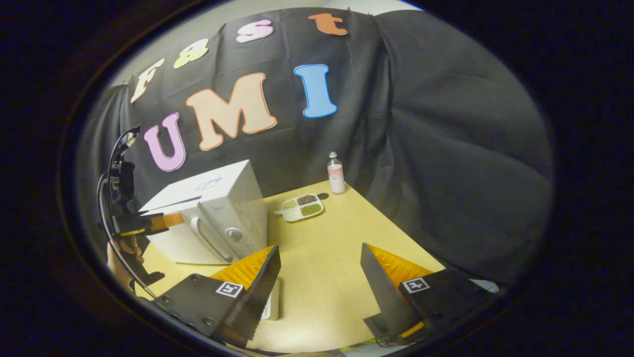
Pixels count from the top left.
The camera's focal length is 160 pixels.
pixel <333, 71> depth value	54 cm
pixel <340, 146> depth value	71 cm
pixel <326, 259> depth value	36 cm
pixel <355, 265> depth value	32 cm
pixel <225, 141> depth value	57 cm
